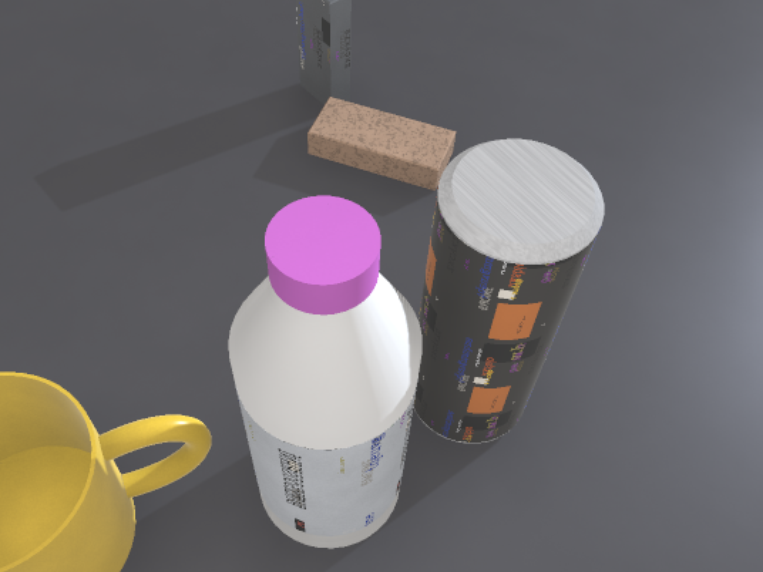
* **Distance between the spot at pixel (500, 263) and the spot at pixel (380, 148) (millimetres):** 202 millimeters
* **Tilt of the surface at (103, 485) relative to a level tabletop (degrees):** 90°
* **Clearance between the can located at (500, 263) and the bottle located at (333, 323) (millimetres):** 18 millimeters
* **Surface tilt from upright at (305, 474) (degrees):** 0°
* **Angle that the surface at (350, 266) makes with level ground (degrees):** 0°
